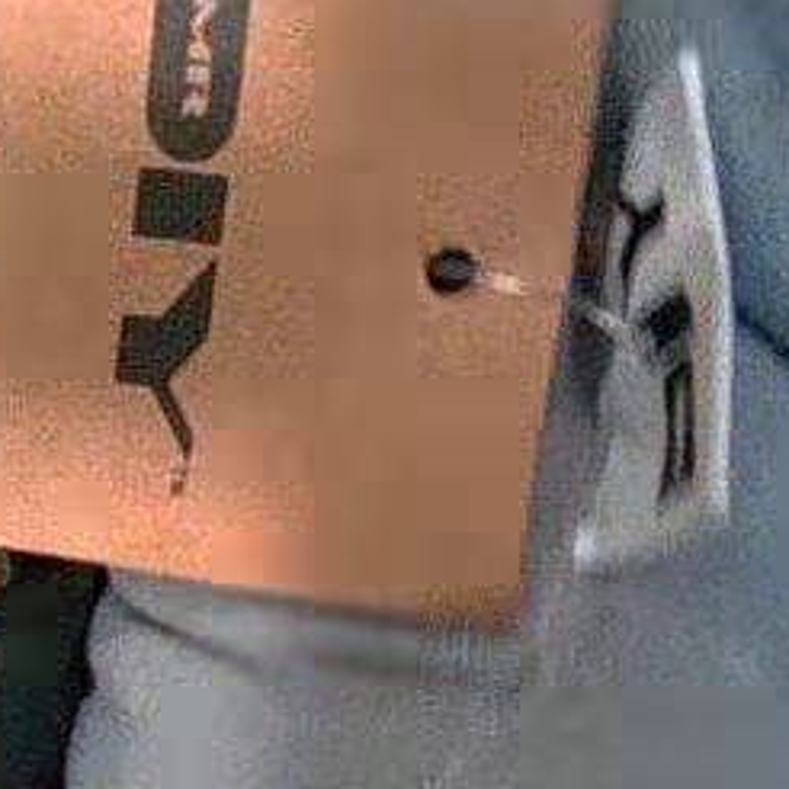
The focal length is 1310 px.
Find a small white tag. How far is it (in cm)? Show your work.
Position in the image: (662, 492)
Opposite edges: (647, 560), (702, 92)
Size in the image = sqrt((702 - 647)^2 + (560 - 92)^2) = 471 px
Actual size: about 3.0 cm
Depth = focal length * actual size / size in the image = 1310 * 3.0 / 471 = 8.3 cm
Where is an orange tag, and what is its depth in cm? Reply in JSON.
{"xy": [155, 126], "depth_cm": 7.9}
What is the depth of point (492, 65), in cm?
7.8
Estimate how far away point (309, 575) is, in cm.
8.1
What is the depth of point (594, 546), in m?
0.088
